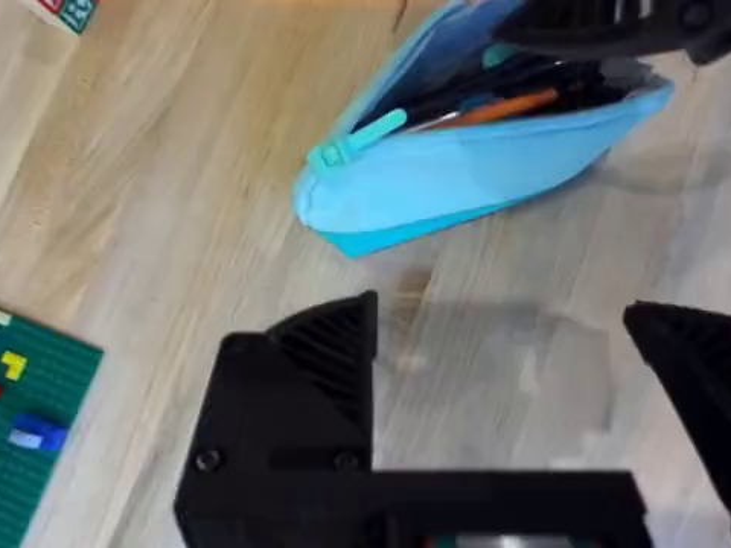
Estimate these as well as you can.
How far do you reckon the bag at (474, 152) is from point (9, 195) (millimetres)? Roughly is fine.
approx. 348mm
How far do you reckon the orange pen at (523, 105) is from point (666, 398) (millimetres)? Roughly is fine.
approx. 209mm
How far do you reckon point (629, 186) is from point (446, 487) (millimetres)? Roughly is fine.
approx. 331mm
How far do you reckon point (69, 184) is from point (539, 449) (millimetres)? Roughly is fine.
approx. 384mm
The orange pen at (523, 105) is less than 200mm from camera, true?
nope
